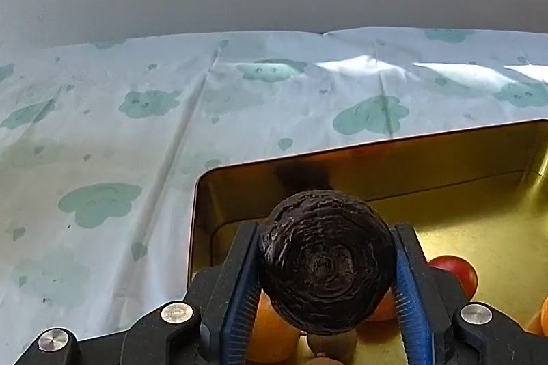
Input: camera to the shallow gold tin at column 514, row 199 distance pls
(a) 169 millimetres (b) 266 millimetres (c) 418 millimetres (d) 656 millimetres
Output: (b) 266 millimetres
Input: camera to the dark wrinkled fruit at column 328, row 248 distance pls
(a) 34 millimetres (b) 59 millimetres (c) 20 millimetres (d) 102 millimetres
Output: (d) 102 millimetres
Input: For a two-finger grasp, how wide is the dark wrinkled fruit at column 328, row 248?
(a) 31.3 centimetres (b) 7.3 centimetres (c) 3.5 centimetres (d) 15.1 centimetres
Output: (c) 3.5 centimetres
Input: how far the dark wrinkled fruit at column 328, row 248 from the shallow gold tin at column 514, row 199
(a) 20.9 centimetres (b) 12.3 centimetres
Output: (a) 20.9 centimetres
